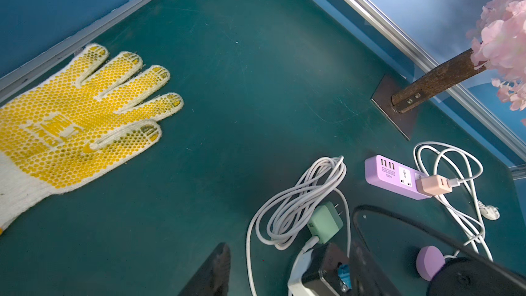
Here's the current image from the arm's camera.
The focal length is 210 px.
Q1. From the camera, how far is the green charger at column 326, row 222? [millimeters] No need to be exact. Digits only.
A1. 294

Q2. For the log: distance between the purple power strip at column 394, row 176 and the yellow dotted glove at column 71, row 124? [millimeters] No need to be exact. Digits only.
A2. 480

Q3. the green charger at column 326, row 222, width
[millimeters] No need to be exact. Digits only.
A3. 48

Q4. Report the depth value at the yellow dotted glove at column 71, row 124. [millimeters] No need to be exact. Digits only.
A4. 229

